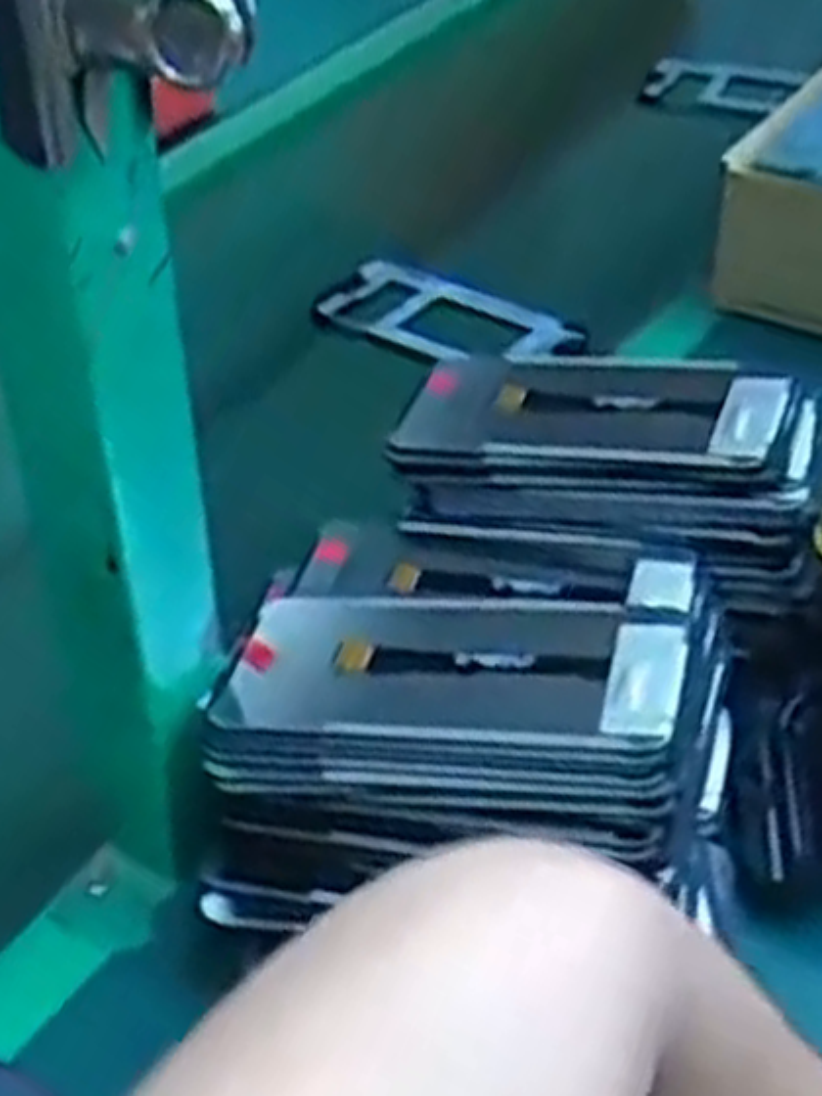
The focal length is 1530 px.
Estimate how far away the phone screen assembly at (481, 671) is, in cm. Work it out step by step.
Endpoints: (239, 656), (686, 677)
Actual size ≈ 15.2 cm
Size in pixels = sqrt((686 - 239)^2 + (677 - 656)^2) = 447 px
Distance = focal length * actual size / size in pixels = 1530 * 15.2 / 447 = 52.0 cm
